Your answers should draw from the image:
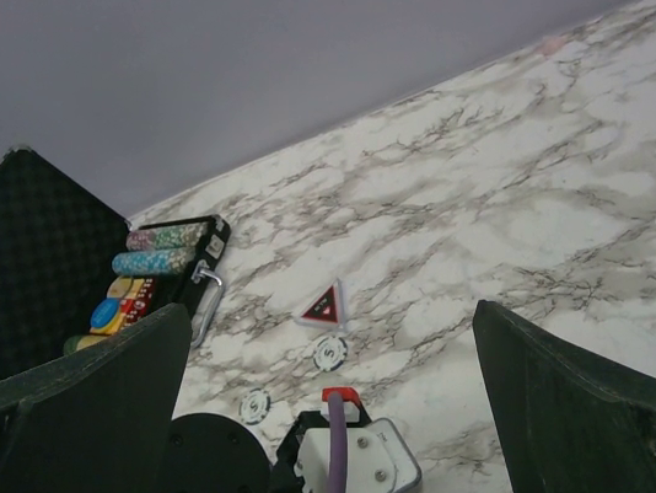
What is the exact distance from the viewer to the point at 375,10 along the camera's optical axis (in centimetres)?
63.0

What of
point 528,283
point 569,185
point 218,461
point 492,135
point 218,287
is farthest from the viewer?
point 218,287

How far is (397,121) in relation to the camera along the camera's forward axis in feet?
2.275

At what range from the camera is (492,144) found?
57.2 cm

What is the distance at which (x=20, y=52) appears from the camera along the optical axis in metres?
0.702

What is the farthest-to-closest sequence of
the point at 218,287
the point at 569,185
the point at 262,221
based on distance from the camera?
1. the point at 262,221
2. the point at 218,287
3. the point at 569,185

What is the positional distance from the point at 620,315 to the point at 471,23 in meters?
0.437

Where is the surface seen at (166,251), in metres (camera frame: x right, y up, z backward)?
(-0.236, -0.007, -0.718)

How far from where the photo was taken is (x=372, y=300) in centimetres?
52.9

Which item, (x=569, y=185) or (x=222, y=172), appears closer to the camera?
(x=569, y=185)

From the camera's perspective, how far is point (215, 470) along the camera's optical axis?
8.35 inches

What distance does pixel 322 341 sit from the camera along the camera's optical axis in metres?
0.530

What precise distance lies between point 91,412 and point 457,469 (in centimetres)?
36.1

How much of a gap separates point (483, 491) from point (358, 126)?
0.533m

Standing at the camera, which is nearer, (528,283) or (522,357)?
(522,357)

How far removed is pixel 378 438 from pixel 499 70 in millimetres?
556

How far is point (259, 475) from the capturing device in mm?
220

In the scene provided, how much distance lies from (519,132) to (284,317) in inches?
14.03

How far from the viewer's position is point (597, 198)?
1.500ft

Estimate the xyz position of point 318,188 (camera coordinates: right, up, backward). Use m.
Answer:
(-0.013, 0.083, -0.696)

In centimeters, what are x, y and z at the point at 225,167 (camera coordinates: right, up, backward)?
(-17.9, 13.8, -85.9)

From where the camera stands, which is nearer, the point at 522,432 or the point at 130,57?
the point at 522,432

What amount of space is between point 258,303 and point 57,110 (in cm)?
47.1
